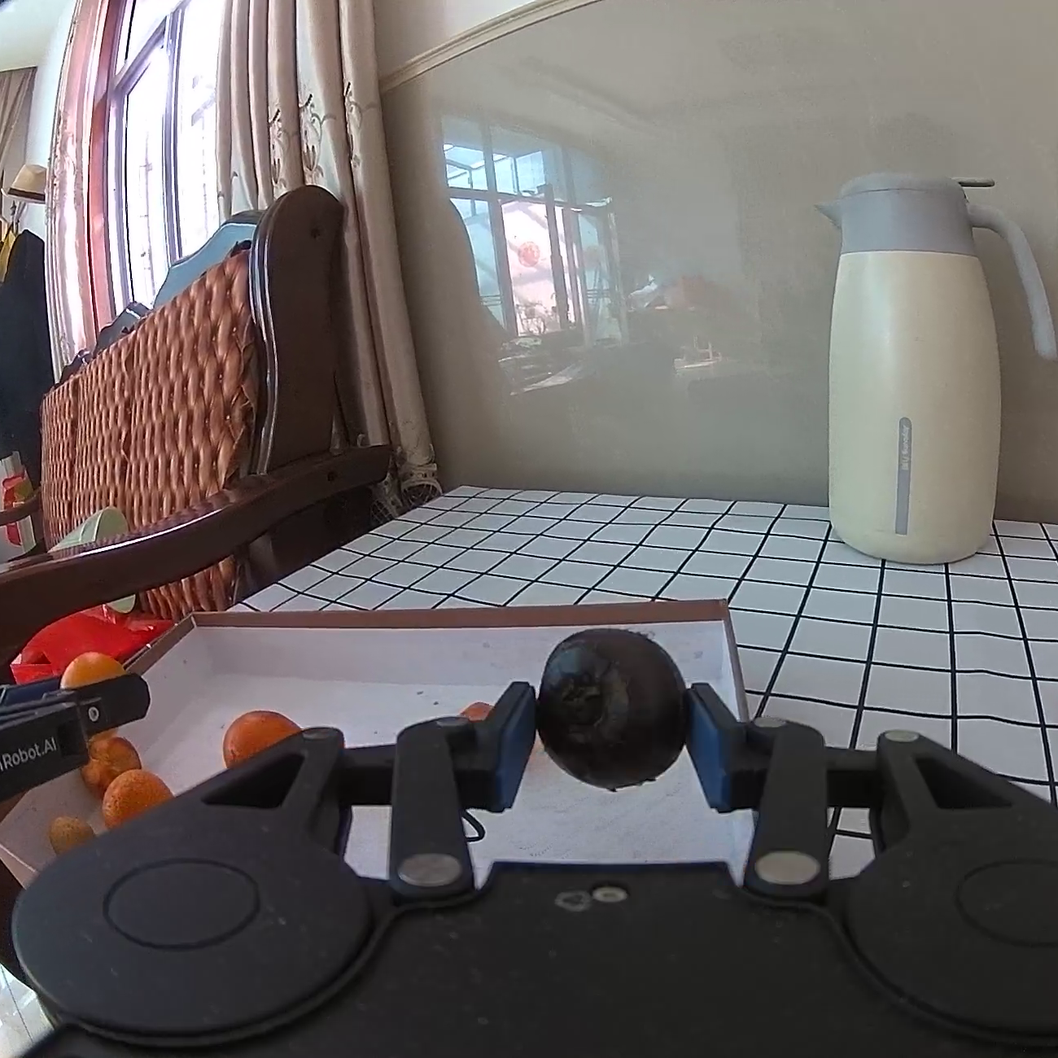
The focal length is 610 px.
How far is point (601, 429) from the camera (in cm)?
62.8
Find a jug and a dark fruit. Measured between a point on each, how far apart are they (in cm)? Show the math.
Jug: at (912, 332), depth ≈ 33.8 cm
Dark fruit: at (609, 706), depth ≈ 12.9 cm
Offset across the image ≈ 26.1 cm
Depth offset = 33.8 - 12.9 = 20.9 cm
Straight-line distance = √(offset across the image² + depth offset²) = √(26.1² + 20.9²) = 33.4 cm
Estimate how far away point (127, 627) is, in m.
0.624
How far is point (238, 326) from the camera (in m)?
0.571
